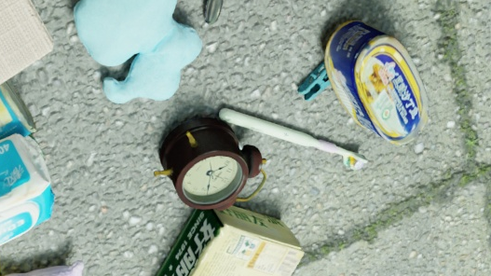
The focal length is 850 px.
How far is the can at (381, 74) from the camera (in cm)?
88.1
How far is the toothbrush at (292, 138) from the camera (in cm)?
90.8
